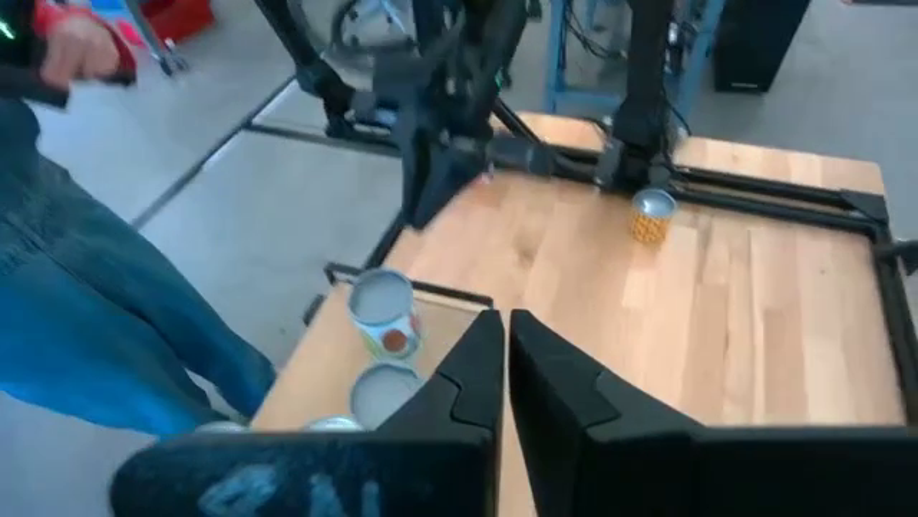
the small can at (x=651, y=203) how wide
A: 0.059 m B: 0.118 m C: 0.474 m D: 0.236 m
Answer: A
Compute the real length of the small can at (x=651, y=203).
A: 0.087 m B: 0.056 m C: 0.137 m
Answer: A
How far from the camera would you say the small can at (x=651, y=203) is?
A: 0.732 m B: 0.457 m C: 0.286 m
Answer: A
